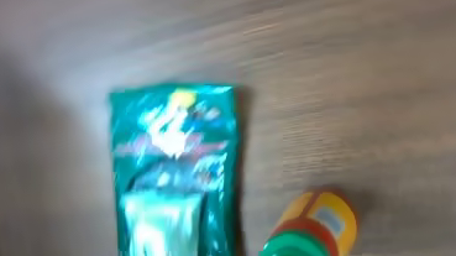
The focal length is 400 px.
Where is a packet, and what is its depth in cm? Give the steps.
Position in the image: (174, 130)
Opposite edges: (118, 232), (233, 230)
Size in pixels = sqrt((233 - 118)^2 + (232 - 230)^2) = 115 px
True size: about 11.7 cm
Distance from the camera = focal length * true size / size in pixels = 400 * 11.7 / 115 = 40.7 cm
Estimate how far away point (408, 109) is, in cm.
34.8
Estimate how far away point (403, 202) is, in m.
0.352
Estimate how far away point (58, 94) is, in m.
0.437
